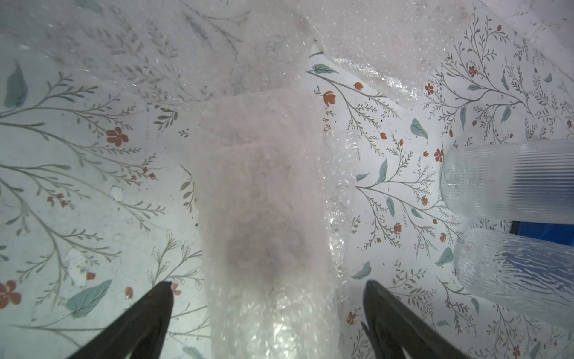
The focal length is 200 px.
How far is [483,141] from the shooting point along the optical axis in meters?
0.268

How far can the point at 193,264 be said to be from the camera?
6.72 inches

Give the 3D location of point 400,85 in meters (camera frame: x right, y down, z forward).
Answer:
(0.146, -0.100, 0.232)

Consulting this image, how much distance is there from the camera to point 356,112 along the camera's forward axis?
0.215m

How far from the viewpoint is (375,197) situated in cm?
22.0

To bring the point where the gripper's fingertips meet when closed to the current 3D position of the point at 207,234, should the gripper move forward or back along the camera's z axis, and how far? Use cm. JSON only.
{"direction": "forward", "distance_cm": 7.8}

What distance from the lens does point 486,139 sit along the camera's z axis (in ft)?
0.886

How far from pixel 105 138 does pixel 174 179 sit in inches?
2.30

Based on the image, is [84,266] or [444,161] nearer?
[84,266]

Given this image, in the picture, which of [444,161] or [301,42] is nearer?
[301,42]

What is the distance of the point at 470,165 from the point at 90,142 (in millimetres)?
385

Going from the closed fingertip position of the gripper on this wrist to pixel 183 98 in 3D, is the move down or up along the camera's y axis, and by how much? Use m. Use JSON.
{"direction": "up", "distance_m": 0.114}

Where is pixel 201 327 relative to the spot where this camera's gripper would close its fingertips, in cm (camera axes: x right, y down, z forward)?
(-6.2, 6.8, 7.5)

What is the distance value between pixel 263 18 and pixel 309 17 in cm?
4.8

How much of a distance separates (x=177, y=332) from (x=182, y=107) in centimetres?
17.6

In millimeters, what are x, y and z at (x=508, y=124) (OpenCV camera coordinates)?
(330, -70, 282)

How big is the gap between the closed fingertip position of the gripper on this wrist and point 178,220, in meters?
0.111

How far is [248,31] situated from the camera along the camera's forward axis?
18.6 centimetres

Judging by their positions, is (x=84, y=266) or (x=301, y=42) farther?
(x=301, y=42)

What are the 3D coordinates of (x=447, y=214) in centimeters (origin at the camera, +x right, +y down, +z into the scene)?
(21.6, 4.2, 25.0)

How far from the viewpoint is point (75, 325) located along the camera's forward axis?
149 millimetres

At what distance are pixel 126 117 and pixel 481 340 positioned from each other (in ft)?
1.518

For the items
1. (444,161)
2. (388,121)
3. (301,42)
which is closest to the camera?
(301,42)

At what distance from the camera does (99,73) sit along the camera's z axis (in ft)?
0.512

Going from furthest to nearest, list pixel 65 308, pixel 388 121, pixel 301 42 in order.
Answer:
pixel 388 121 > pixel 301 42 > pixel 65 308

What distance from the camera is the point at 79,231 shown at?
0.151 meters

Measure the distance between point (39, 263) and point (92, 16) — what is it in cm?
17.8
